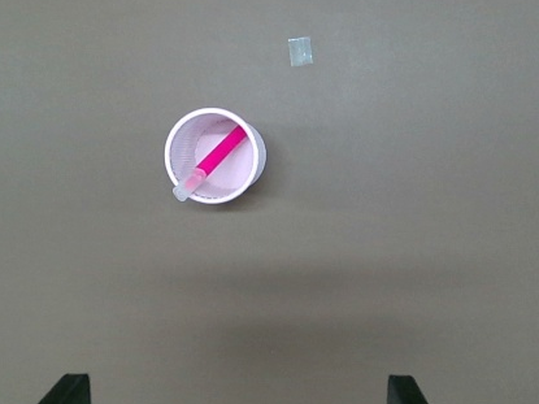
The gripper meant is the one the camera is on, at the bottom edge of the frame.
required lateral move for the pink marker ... left
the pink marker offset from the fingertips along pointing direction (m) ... 0.328
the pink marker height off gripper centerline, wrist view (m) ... 0.045 up
